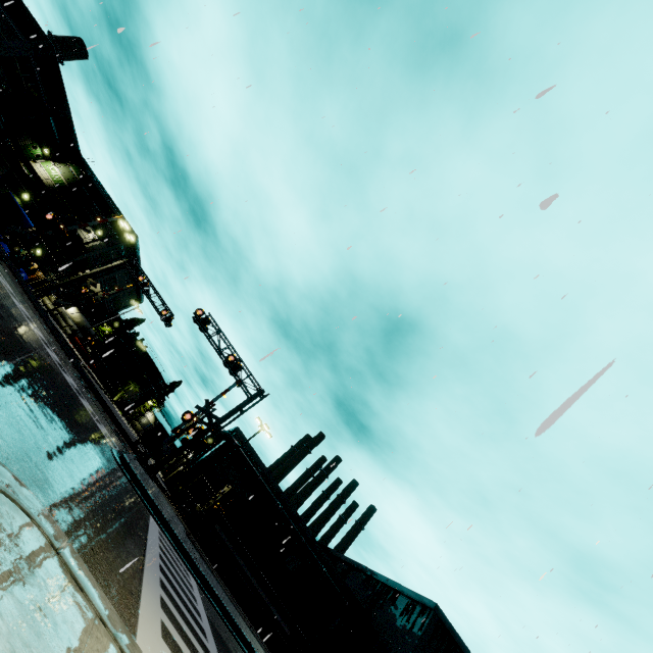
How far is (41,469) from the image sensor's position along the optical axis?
4.18 m

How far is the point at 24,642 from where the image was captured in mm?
1519

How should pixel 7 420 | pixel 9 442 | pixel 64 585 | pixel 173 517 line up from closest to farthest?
pixel 64 585, pixel 9 442, pixel 7 420, pixel 173 517

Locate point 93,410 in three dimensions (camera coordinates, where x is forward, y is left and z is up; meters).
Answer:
(16.58, 11.84, -4.27)

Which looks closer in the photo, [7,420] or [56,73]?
[7,420]

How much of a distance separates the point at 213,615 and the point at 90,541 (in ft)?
29.1

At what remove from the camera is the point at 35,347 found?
36.3 ft

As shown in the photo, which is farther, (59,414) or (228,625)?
(228,625)

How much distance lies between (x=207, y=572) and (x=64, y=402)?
1035cm

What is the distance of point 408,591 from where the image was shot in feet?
139

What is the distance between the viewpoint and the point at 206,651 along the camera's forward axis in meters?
6.38

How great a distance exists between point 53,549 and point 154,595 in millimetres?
4289

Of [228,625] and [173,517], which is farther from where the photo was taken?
[173,517]

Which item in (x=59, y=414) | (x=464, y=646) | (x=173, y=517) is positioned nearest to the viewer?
(x=59, y=414)

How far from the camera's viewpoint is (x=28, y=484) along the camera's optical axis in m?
3.52

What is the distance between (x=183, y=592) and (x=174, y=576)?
47 centimetres

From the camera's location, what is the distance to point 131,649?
2.44m

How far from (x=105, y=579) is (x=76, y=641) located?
8.43 feet

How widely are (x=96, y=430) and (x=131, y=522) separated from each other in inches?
265

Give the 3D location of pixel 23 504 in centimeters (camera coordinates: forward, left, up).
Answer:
(230, 213, -125)

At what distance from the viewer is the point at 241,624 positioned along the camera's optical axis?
45.1 ft

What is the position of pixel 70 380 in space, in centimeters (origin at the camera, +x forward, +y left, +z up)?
(1569, 1228, -257)

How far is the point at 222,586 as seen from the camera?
20453mm
